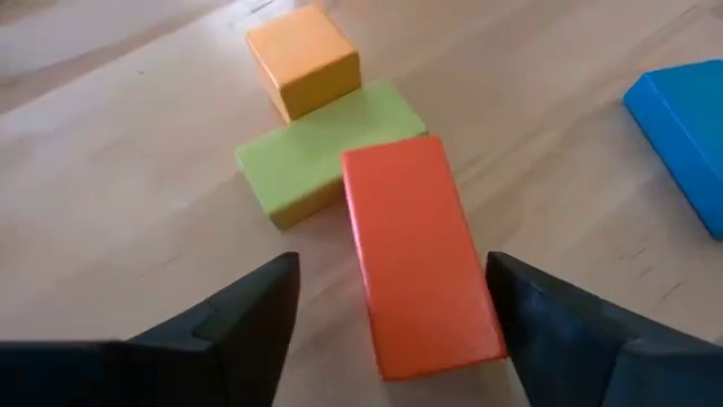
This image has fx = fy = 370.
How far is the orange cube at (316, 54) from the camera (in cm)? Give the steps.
Real span ~ 3.1 cm
Opposite edges: (267, 77), (348, 40)
Apparent span = sqrt((348 - 267)**2 + (77 - 40)**2) = 89 px
Distance = focal length * real span / apparent span = 370 * 3.1 / 89 = 12.9 cm
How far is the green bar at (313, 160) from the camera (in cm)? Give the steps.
Real span ~ 6.3 cm
Opposite edges: (254, 193), (411, 106)
Apparent span = sqrt((411 - 254)**2 + (193 - 106)**2) = 179 px
Distance = focal length * real span / apparent span = 370 * 6.3 / 179 = 13.0 cm
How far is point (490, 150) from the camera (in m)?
0.141
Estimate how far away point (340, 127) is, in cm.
13.1
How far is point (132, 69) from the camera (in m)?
0.168
